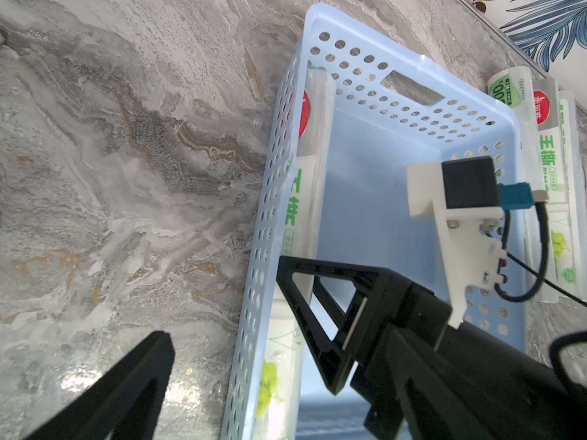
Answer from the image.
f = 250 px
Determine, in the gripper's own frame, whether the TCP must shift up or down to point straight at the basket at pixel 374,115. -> Up.
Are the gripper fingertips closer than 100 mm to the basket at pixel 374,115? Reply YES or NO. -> NO.
